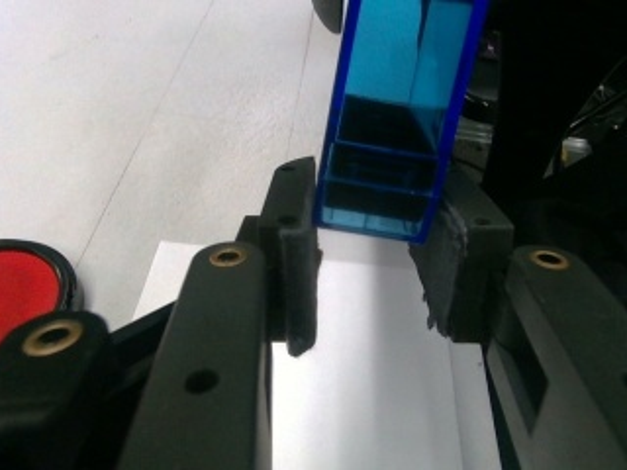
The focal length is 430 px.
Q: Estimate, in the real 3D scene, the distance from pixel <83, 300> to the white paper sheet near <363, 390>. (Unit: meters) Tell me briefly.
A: Estimated: 0.134 m.
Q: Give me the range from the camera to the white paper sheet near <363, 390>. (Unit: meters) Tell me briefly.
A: The white paper sheet near <363, 390> sits about 0.186 m away.
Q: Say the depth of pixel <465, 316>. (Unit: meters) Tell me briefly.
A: Close to 0.090 m.
